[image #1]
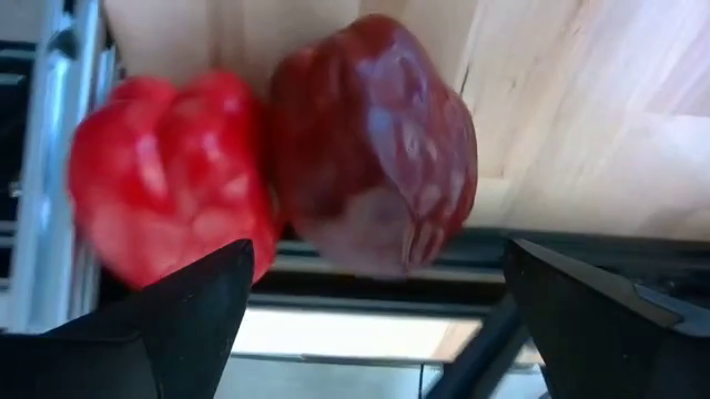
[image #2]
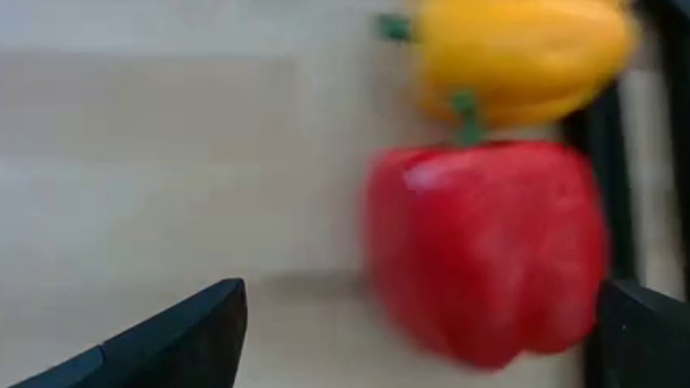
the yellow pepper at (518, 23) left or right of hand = right
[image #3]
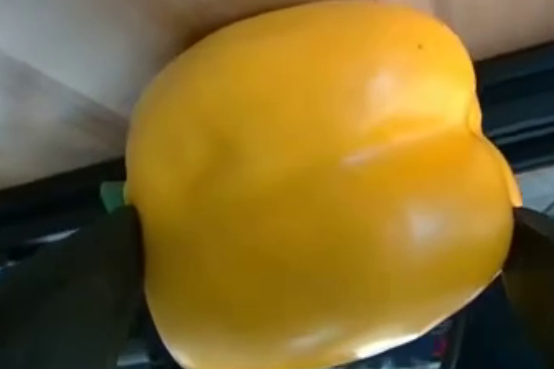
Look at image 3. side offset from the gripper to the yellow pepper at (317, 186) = left 5mm
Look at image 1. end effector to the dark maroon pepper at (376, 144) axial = 10mm
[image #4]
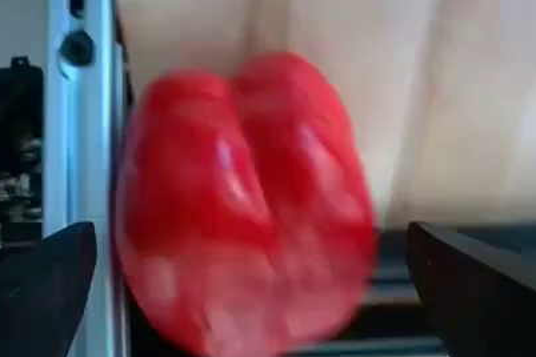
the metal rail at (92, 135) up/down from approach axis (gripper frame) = up 20mm
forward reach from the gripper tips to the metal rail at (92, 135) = 34mm
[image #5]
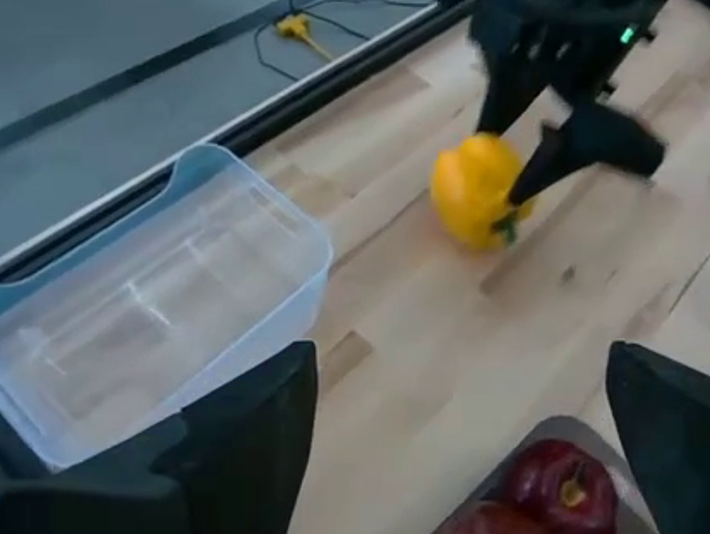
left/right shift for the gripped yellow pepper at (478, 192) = right 36mm
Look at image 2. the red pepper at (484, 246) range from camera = 157mm
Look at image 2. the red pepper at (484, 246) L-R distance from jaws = right 18mm
